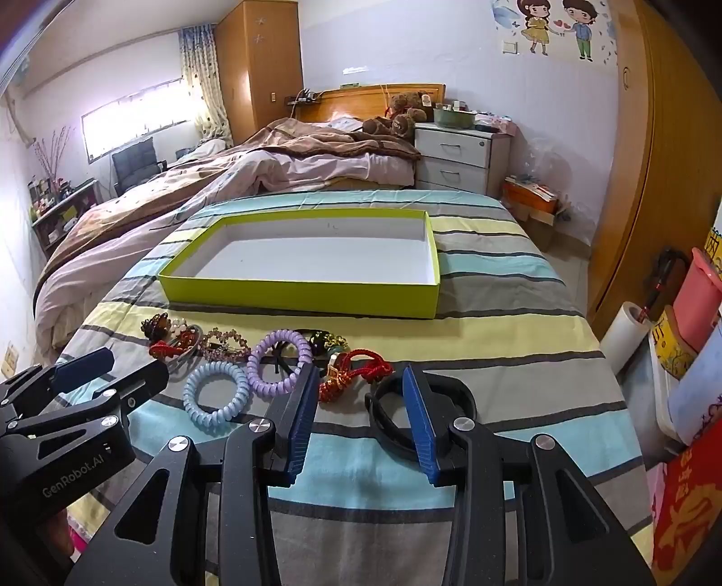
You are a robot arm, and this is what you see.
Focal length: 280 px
(1) What's the z-distance of pixel <410, 231> from the camera (mm)? A rough figure will do. Leave out the unit.
Solution: 318
(2) Please report the distance between the lens and pixel <220, 249>. I need it in mm. A rough figure will do. Leave out the unit.
Solution: 334
(3) I'm trying to tell which is farther from the camera, pixel <327, 455> or pixel <374, 173>.
Solution: pixel <374, 173>
(4) Given pixel <229, 299> and pixel <199, 414>, return the one closer to the camera.
Solution: pixel <199, 414>
(5) how far is pixel <374, 173> from pixel <327, 455> in real life
I need it in mm. A rough figure will do. Leave out the unit.
Solution: 1158
(6) Along the viewing direction, how far away is pixel <445, 523> (mm)? A rough figure will do. Leave out the unit.
Solution: 101
